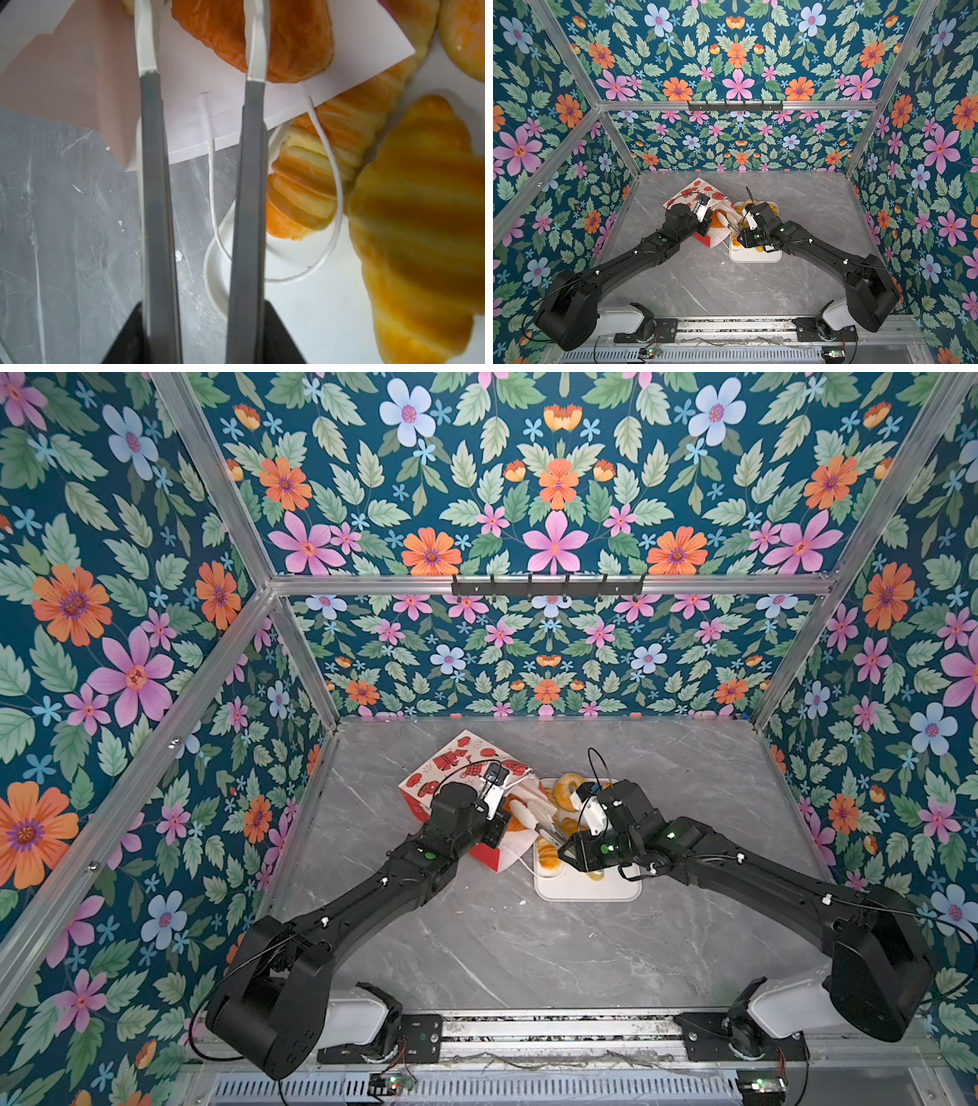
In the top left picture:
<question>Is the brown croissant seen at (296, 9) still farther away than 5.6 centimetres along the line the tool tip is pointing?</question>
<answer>yep</answer>
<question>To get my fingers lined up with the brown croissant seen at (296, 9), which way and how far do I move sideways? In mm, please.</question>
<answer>right 52</answer>
